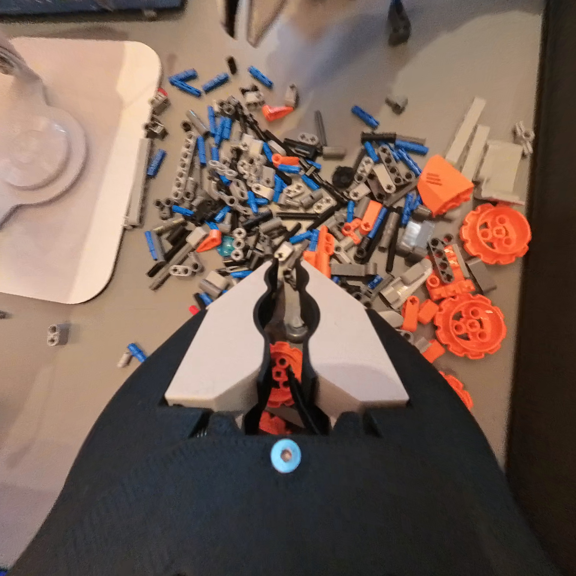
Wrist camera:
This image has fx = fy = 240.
How far back from the lens is the point at column 274, row 375, in centimetres? Just the number.
=> 15.3
Looking at this photo, what's the depth of the point at column 211, row 43, in centimetres? Just the number.
=> 20.5
Which one's nearer, the point at column 456, row 175 or the point at column 175, row 187?
=> point at column 456, row 175
am i right that the point at column 34, row 30 is further from camera than the point at column 542, row 517
True or false?
=> true
For this image, determine the depth of the point at column 208, row 253. [centimetres] Just the number.
=> 18.1
